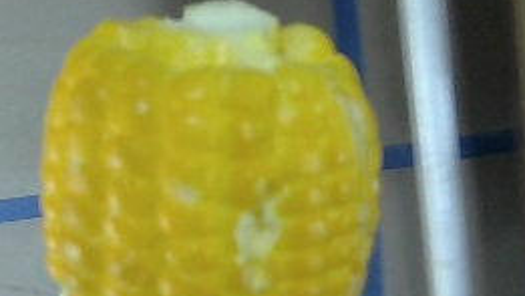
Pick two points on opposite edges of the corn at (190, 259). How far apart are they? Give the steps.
Physical span: about 4.4 cm
Opposite edges: (47, 259), (365, 259)
Apparent span = 365 - 47 = 318 px
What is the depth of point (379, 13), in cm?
38.4
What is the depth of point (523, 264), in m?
0.402
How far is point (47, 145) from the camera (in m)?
0.133
